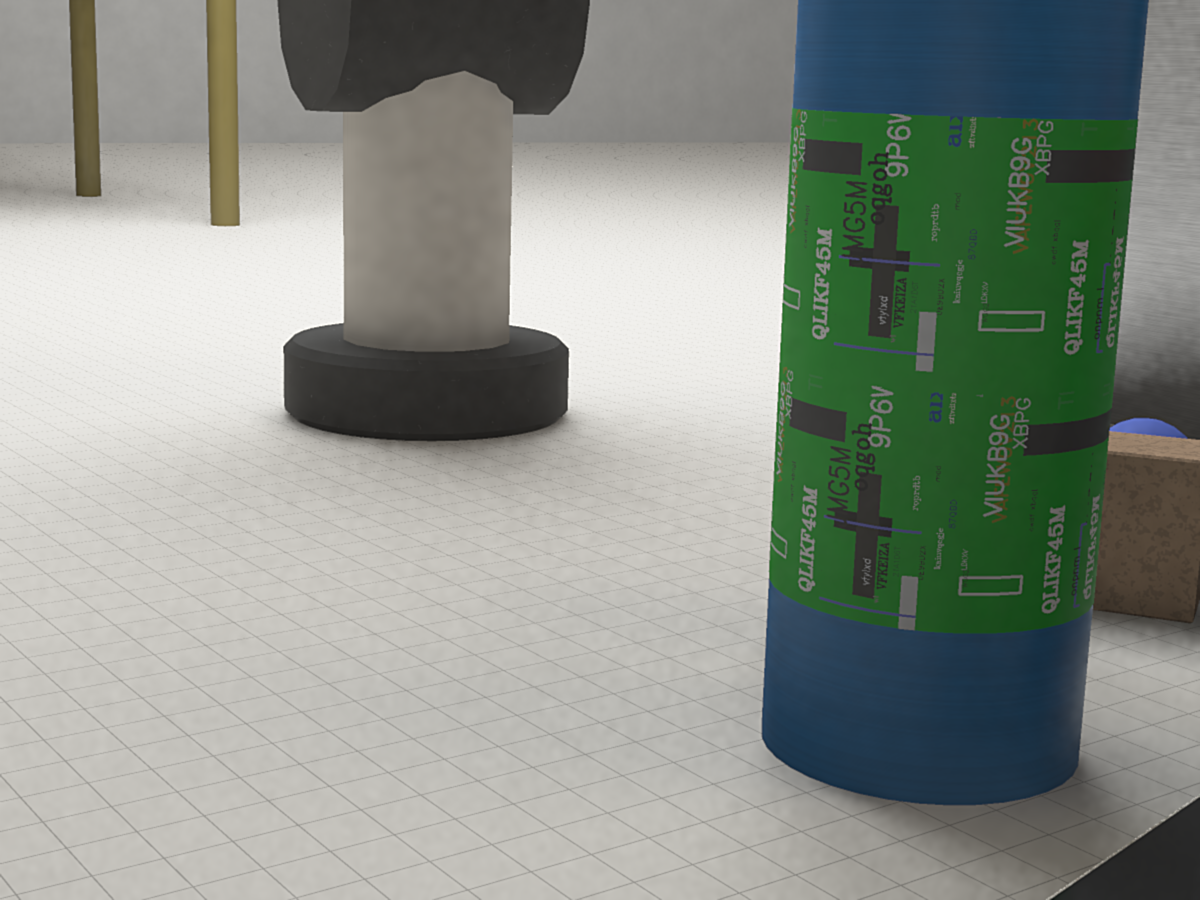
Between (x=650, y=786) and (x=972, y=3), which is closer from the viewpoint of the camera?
(x=972, y=3)

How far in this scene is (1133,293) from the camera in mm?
733

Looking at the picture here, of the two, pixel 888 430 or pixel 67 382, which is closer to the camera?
pixel 888 430

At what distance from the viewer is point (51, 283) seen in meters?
1.220

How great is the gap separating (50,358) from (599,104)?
2.976 metres

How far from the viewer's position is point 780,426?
40.2 cm

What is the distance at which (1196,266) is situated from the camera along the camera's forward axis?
69.6cm

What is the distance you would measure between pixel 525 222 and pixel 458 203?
41.86 inches

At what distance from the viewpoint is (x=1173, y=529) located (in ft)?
1.699

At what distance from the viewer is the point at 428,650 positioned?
479 mm

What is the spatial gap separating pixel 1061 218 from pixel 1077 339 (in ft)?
0.088

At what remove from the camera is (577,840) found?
1.192 feet

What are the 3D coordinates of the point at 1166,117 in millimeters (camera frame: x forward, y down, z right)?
(671, -128, 218)

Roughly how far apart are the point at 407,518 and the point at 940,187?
30.3cm

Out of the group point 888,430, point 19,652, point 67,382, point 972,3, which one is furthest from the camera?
point 67,382

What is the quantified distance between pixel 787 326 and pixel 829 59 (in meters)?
0.061

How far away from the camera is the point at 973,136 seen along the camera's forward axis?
35.5 cm

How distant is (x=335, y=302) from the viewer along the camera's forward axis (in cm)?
116.5

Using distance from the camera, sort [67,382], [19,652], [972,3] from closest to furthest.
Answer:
1. [972,3]
2. [19,652]
3. [67,382]

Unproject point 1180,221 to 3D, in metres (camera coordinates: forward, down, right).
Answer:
(0.691, -0.091, 0.231)

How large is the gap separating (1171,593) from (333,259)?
0.996 m

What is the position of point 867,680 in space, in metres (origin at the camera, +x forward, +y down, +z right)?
(0.385, 0.051, 0.059)

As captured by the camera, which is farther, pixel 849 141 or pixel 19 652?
pixel 19 652
